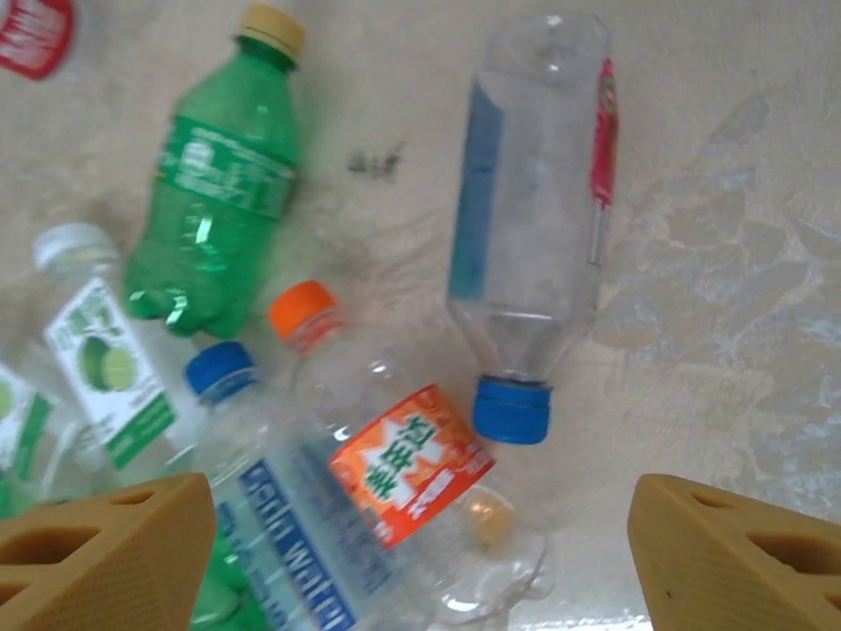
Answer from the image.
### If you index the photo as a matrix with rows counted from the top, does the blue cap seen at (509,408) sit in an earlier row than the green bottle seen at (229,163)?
no

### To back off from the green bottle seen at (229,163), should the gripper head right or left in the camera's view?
right

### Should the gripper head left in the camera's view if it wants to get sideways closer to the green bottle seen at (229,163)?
yes

